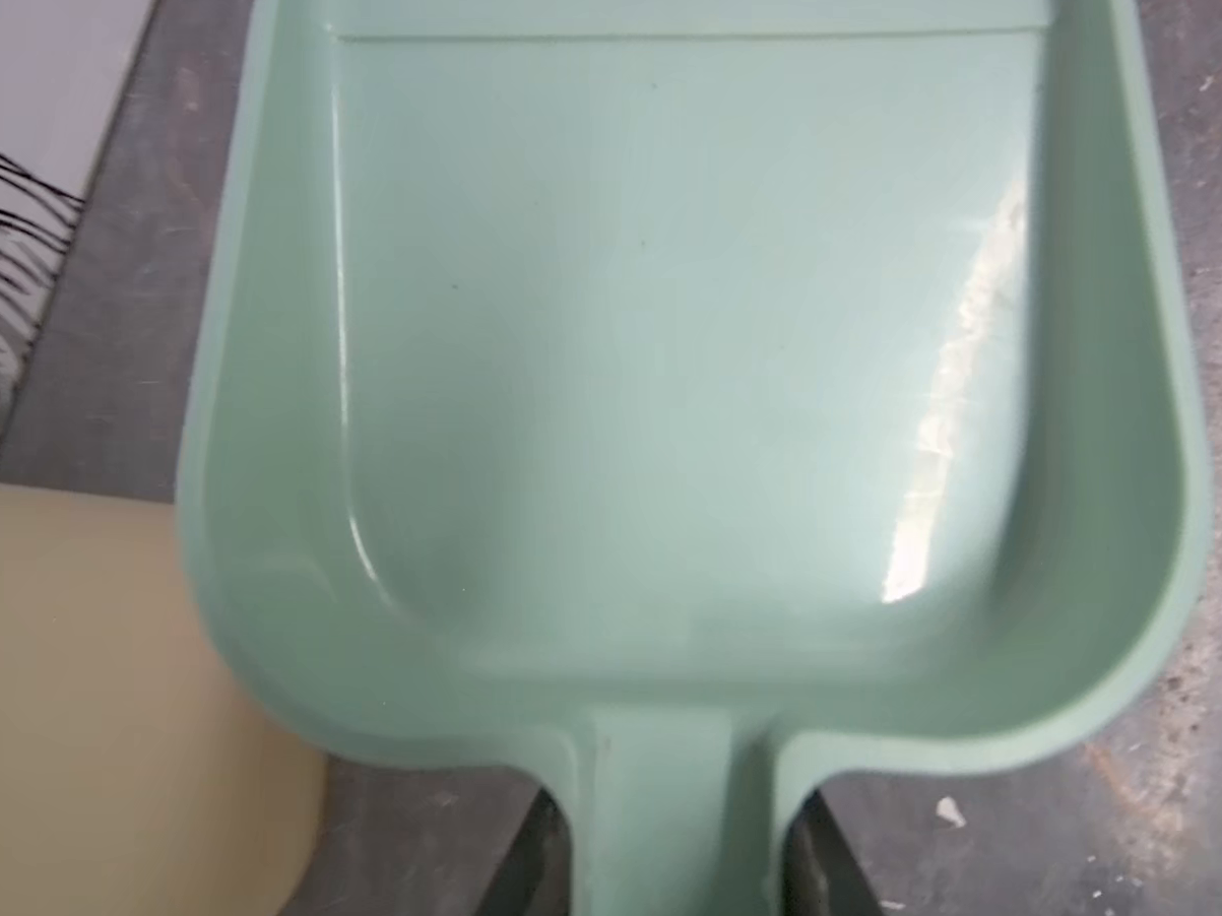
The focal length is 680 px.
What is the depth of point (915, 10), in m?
0.117
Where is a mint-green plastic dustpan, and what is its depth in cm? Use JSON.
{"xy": [697, 461], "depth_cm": 11.4}
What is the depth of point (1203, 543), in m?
0.085
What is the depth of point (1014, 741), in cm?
7.9
